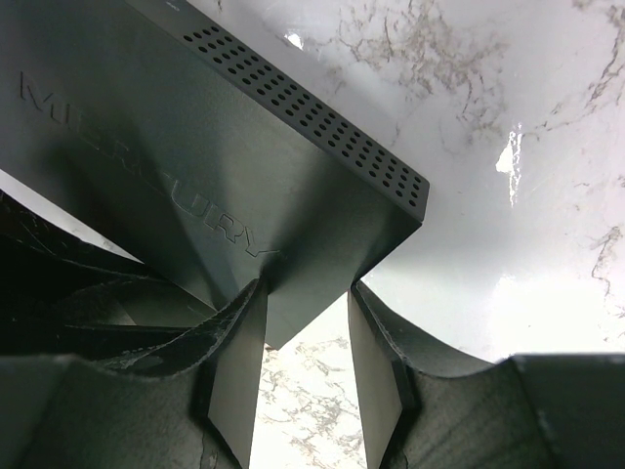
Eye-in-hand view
1. I want to know how far pixel (384, 118) is from the camera. A rough figure will do.
Estimated at 123mm.
2. Please compare pixel (407, 118) and pixel (268, 264) and say which is nearer to the camera.
That's pixel (407, 118).
3. Measured from the camera, is pixel (416, 220) farther than pixel (518, 280)? Reply YES or NO.
NO
4. What's the length of the vector from pixel (384, 118) to pixel (416, 220)? A rough figure will do.
Around 36mm, point to point.
5. How far away does pixel (70, 205) sit from the point where this was shot? A rough figure will do.
Approximately 161mm.
6. Now find how far pixel (518, 280) is from pixel (268, 264). A rough figure will do.
roughly 94mm
7. Estimate how far from the lens pixel (176, 186) is. A rough figure will do.
It's roughly 134mm from the lens.
